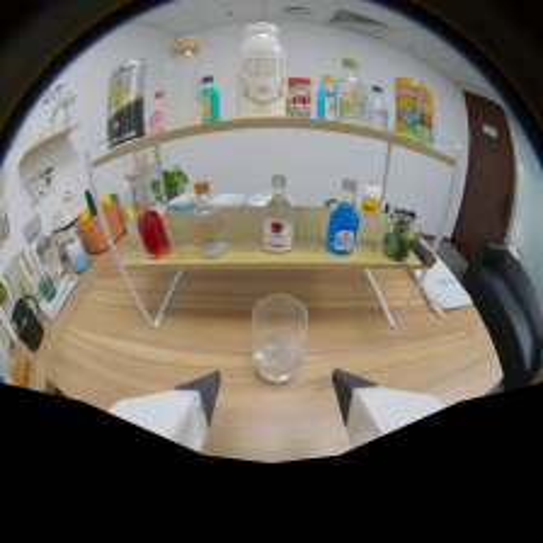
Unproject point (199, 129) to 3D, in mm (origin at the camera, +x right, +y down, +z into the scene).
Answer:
(-70, -140, 163)

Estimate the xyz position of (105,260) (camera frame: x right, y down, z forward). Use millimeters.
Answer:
(-575, -43, 563)

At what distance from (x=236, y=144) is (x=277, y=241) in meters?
1.850

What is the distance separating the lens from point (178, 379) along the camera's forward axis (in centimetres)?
28.8

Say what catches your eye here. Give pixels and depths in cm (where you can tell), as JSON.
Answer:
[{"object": "wooden table", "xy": [146, 352], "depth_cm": 32.1}, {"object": "glass", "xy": [279, 338]}, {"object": "clear vodka bottle", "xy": [277, 216]}, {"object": "two-tier shelf rack", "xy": [398, 139], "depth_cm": 15.9}, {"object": "small clear bottle", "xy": [209, 224]}, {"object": "blue bottle", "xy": [343, 221], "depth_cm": 24.6}]

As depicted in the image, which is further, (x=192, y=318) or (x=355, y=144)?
(x=355, y=144)

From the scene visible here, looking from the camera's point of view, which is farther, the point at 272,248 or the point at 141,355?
the point at 141,355

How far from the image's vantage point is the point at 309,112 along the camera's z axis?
1.475m

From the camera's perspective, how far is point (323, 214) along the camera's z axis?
15.21 inches

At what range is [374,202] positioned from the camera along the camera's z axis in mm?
630

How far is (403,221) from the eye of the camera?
23.8 centimetres

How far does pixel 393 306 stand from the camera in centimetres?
40.6

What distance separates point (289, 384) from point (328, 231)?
0.754 feet

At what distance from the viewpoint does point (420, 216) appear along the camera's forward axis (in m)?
2.072

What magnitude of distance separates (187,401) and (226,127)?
216 millimetres

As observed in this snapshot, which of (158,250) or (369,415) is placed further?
(158,250)

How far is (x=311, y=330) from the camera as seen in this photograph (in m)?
0.369
